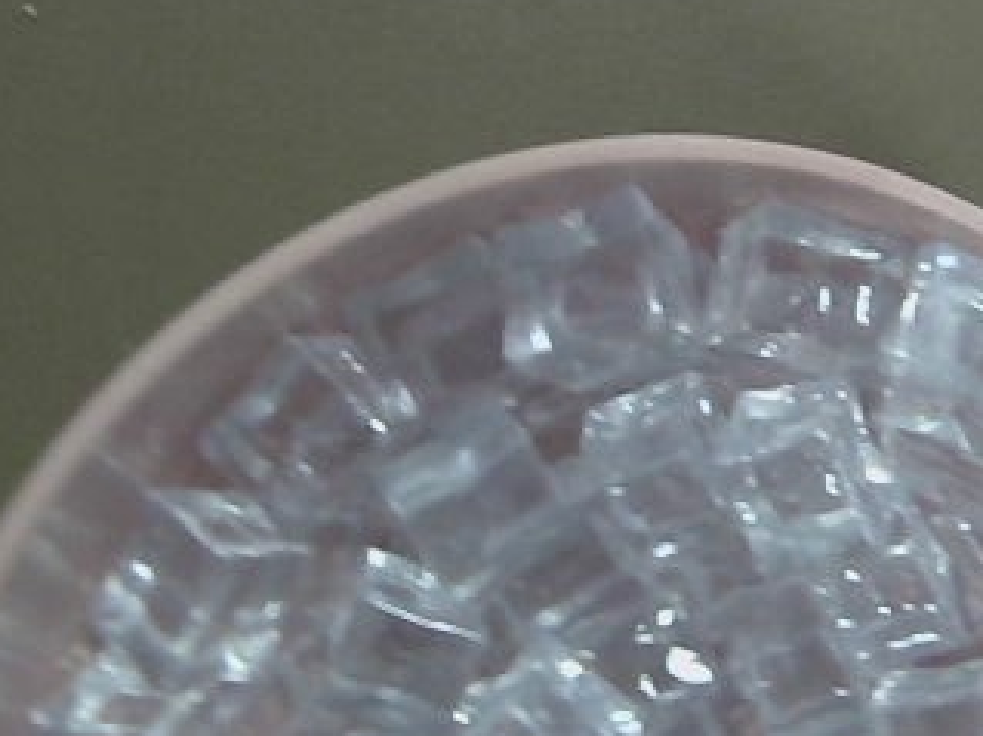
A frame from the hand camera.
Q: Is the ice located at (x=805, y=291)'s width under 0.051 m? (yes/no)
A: Yes
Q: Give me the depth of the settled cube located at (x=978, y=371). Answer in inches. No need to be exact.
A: 8 in
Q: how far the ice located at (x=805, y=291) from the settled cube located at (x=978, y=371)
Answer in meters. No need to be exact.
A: 0.03 m
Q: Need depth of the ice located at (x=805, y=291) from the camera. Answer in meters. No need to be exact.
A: 0.21 m
